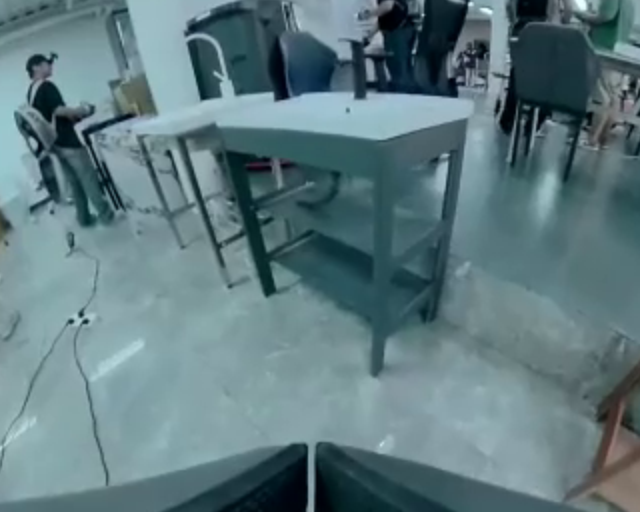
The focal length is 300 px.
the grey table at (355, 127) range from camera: 0.63 meters.
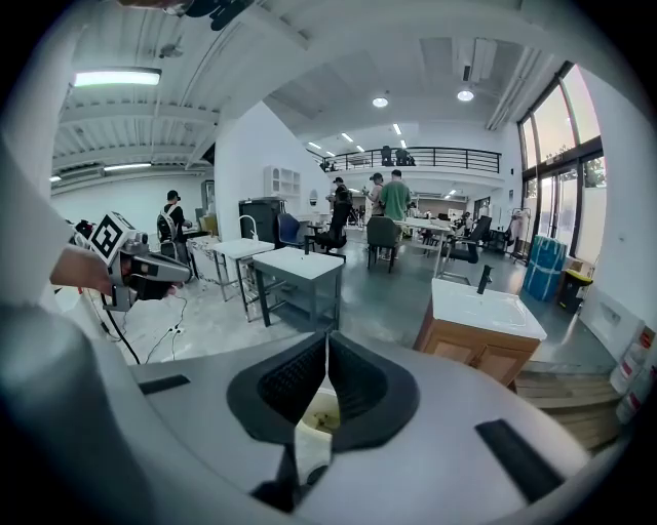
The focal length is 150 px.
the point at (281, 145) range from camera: 3.38 meters.
